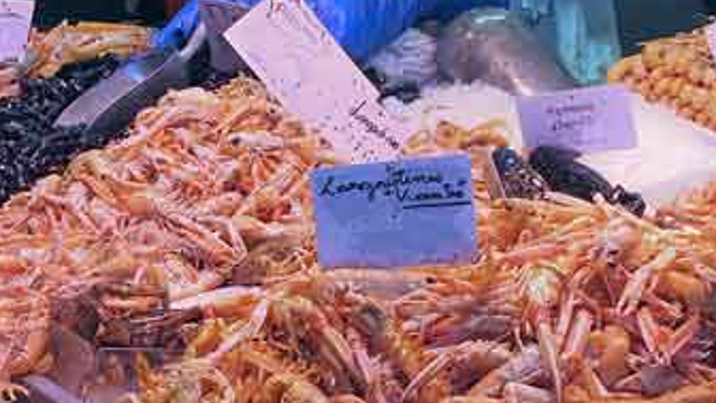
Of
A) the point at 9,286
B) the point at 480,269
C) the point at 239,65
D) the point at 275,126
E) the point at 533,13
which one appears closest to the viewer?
the point at 480,269

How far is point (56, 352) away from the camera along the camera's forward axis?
2.20 meters

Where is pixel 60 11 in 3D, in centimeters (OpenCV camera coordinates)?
(-116, -74, 615)

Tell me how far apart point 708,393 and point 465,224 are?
1.32 ft

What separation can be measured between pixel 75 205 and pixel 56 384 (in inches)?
23.2

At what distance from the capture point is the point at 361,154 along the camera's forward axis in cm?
286

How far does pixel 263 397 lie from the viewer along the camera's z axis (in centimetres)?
175

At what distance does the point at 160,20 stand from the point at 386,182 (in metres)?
5.49

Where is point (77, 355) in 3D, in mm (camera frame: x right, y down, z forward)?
(-390, 214, 2189)

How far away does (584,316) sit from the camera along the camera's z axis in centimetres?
179

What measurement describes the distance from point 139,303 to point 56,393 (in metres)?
0.17

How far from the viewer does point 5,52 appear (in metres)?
3.95

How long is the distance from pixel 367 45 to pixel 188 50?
0.43m

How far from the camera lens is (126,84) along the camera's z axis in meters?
3.36

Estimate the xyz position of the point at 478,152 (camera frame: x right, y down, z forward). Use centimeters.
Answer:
(22, -9, 286)

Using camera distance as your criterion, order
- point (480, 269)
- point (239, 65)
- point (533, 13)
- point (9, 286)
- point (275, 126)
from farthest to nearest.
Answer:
point (533, 13) > point (239, 65) > point (275, 126) > point (9, 286) > point (480, 269)

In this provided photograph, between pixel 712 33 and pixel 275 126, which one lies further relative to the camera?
pixel 712 33

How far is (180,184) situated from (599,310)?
3.53 ft

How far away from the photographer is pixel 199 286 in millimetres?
2220

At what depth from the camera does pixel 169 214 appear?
8.18ft

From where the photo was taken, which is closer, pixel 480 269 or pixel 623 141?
pixel 480 269

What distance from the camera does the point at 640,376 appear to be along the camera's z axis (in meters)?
1.73

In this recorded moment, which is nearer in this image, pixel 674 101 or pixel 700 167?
pixel 700 167
